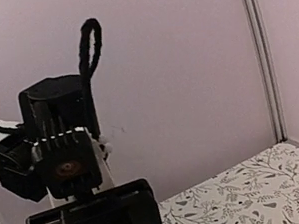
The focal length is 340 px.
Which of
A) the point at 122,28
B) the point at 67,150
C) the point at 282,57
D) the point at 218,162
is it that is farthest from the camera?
the point at 218,162

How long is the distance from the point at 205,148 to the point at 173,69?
9.23 inches

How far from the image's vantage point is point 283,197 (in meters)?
0.70

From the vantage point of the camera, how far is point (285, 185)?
738 millimetres

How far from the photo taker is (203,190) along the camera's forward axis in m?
0.84

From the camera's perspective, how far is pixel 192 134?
2.974 feet

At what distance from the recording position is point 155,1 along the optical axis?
81.7 cm

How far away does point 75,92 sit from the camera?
27.9cm

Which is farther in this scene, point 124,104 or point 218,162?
point 218,162

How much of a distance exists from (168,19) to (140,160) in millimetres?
365

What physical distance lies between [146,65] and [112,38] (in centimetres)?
10.8

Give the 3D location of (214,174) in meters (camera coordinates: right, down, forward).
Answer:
(0.184, 0.176, 0.944)

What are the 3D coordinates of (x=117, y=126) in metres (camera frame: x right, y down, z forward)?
(-0.079, 0.036, 0.844)

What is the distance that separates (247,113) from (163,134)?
0.853ft

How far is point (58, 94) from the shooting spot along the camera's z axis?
27.8 centimetres

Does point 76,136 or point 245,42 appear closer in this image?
point 76,136

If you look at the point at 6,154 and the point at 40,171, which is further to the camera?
the point at 6,154

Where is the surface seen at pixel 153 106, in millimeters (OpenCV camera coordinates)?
(10, -14, 864)

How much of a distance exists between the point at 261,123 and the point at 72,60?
566 mm

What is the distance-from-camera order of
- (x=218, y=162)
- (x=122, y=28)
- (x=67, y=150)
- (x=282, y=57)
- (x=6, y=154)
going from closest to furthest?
(x=67, y=150)
(x=6, y=154)
(x=122, y=28)
(x=282, y=57)
(x=218, y=162)

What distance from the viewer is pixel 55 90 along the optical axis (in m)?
0.29

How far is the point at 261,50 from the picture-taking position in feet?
3.01

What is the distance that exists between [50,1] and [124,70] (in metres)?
0.24
